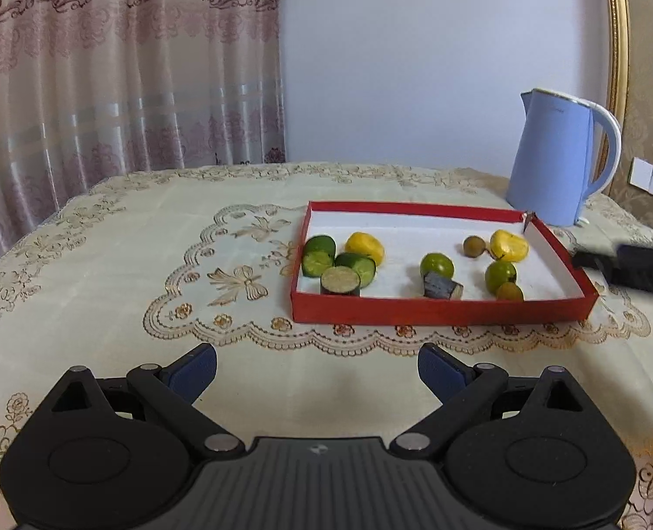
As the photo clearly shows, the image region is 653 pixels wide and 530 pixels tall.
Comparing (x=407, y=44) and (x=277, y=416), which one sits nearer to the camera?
(x=277, y=416)

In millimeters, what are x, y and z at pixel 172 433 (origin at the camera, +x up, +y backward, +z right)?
(-40, -63, -36)

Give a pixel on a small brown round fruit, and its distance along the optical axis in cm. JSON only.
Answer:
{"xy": [473, 245], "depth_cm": 35.3}

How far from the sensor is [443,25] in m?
0.88

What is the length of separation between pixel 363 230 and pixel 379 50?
99.6 centimetres

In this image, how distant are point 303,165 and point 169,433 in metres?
0.64

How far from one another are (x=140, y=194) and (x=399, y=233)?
0.47m

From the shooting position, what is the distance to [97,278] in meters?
0.32

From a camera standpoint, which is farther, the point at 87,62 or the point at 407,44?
the point at 407,44

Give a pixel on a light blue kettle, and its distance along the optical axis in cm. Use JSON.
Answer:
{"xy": [556, 162], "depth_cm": 42.5}

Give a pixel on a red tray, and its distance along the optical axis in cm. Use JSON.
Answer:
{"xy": [433, 310], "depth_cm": 25.7}

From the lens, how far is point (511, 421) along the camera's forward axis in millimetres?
61

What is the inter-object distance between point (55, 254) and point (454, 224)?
0.58 meters

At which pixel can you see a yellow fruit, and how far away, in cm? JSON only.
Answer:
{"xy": [509, 245], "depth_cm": 34.8}

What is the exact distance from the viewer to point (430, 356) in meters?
0.12

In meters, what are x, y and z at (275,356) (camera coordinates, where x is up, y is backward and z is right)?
(-0.071, -0.242, -0.039)

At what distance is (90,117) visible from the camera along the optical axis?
65.2 cm

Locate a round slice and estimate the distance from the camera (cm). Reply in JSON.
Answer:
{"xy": [340, 280], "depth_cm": 26.8}

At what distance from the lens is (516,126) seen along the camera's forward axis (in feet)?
3.38

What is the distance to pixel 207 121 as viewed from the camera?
985mm

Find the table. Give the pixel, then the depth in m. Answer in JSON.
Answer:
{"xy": [146, 240], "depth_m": 0.394}

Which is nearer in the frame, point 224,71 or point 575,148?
point 575,148

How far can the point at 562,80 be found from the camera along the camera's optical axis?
740mm
